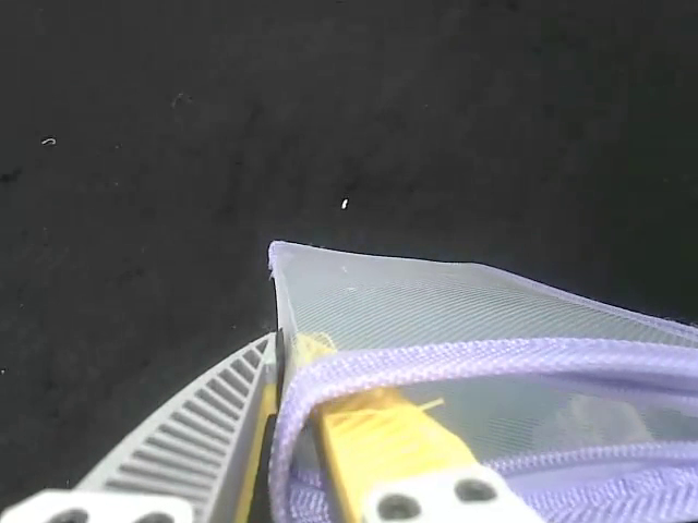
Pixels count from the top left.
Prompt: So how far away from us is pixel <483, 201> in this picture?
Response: 29.9 centimeters, roughly.

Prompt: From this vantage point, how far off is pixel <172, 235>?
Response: About 29.5 centimeters.

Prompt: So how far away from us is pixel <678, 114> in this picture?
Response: About 30.4 centimeters.

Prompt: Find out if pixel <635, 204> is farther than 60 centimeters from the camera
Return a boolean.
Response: False

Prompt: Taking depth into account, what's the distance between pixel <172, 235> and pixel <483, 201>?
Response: Around 18.7 centimeters, point to point.

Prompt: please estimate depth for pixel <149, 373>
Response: It's roughly 29.0 centimeters from the lens.

